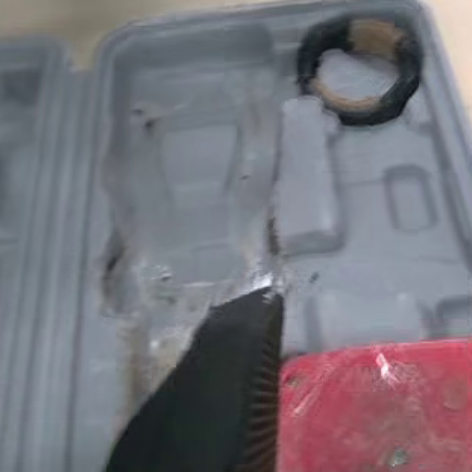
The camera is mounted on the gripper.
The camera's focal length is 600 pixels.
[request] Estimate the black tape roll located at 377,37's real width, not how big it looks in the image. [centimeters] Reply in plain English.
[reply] I'd estimate 5 cm.
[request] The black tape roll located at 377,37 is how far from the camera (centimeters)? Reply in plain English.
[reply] Approximately 22 cm.
